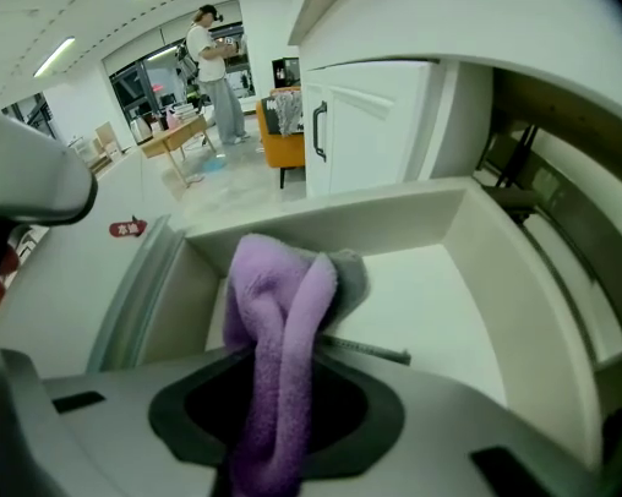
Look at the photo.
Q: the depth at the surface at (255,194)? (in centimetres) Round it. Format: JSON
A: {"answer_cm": 115}
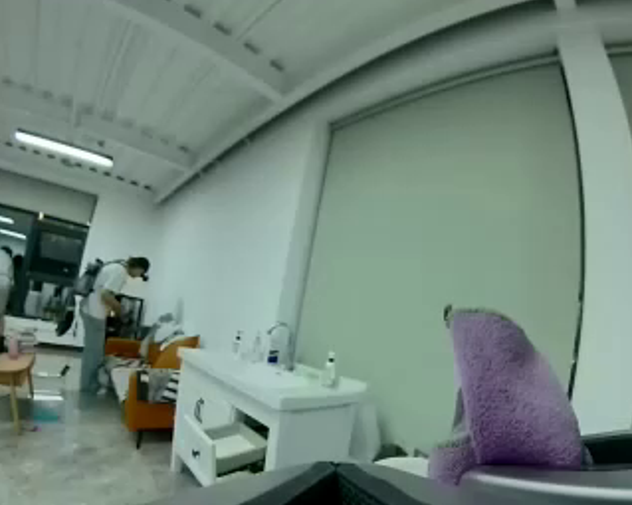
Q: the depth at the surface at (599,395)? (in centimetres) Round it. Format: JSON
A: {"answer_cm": 71}
